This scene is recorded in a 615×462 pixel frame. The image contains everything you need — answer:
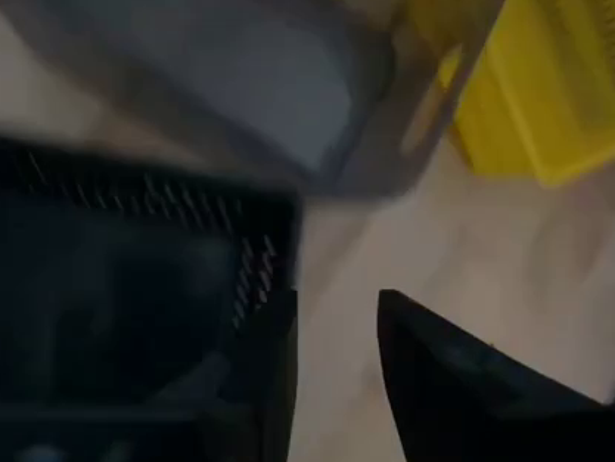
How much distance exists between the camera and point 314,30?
0.263m

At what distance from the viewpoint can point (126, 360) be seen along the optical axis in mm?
213

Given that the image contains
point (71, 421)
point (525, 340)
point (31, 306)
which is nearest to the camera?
point (71, 421)

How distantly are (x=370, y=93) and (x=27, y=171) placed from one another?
179 millimetres

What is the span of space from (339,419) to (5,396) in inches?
6.09

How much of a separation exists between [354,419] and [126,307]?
129 millimetres

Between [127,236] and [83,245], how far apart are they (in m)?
0.019

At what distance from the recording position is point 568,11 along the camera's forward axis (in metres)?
0.303

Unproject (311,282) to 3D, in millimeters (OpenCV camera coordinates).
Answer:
(2, 27, 248)

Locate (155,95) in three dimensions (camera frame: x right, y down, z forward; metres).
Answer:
(-0.074, -0.066, 0.230)

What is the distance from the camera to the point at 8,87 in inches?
8.21

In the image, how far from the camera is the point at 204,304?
0.227 metres

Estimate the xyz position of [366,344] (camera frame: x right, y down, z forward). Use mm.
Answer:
(31, 61, 255)

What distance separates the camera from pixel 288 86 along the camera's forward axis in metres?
0.254

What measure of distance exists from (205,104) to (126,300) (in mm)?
102

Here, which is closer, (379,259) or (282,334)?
(282,334)

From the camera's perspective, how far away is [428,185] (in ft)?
0.913

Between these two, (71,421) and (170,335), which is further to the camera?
(170,335)

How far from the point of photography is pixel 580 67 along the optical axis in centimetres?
30.6

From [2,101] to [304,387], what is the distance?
194 mm

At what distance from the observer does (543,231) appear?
0.999ft

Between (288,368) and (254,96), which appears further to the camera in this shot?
(254,96)

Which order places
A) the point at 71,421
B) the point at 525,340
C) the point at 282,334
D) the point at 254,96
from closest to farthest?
the point at 71,421 < the point at 282,334 < the point at 254,96 < the point at 525,340
